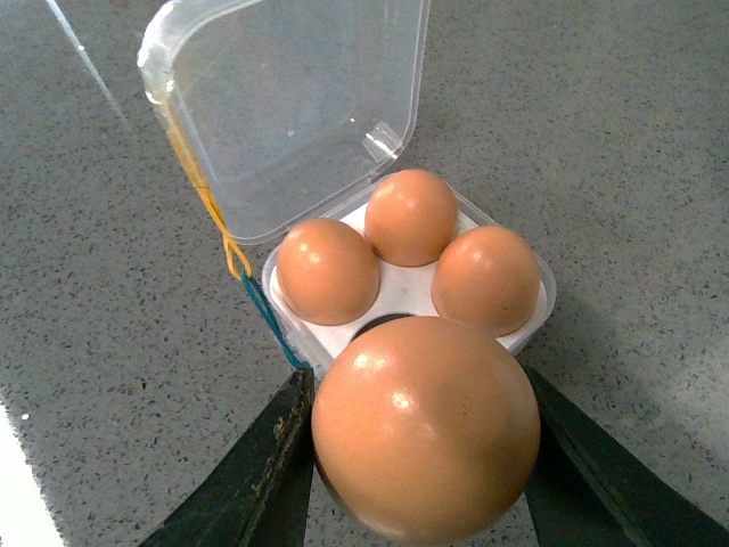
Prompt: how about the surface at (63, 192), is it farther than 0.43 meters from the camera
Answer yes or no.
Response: no

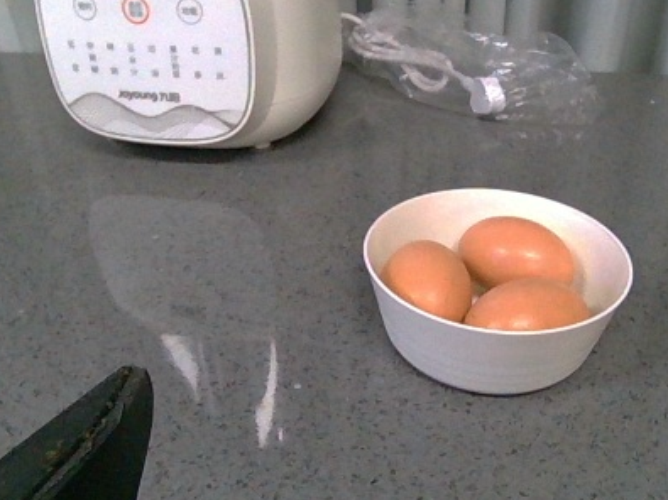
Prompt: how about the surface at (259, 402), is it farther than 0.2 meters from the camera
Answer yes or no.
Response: yes

